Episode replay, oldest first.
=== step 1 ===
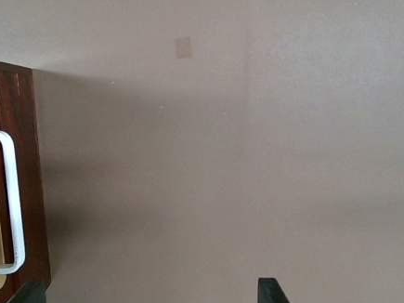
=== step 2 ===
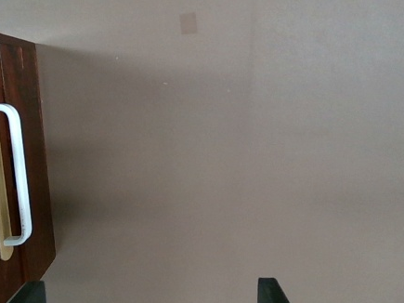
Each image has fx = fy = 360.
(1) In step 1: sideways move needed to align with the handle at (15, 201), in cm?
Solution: left by 17.3
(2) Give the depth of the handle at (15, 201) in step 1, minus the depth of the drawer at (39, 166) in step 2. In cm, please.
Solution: -12.5
